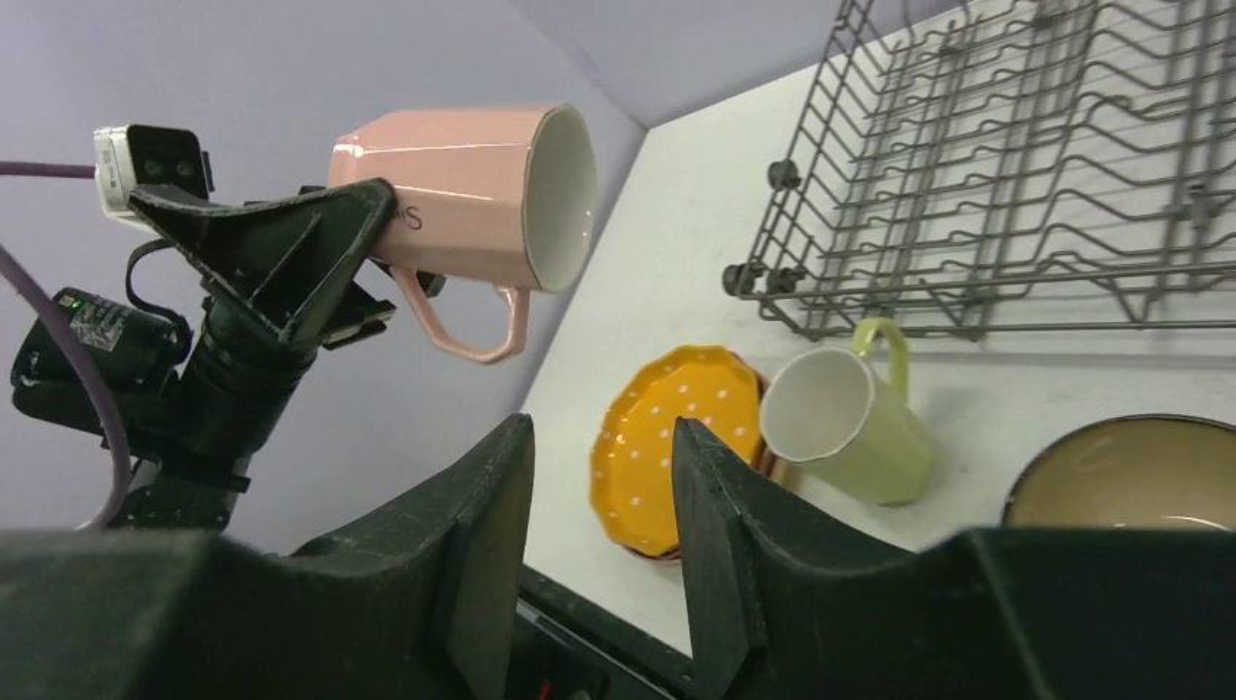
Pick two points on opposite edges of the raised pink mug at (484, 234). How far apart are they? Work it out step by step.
Physical span ≈ 9.9 cm
Edges: (377, 239), (593, 230)
Span in the image = √((593 - 377)² + (239 - 230)²) = 216 px
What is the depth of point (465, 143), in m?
0.262
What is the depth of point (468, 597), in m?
0.079
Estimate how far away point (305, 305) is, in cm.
27.8
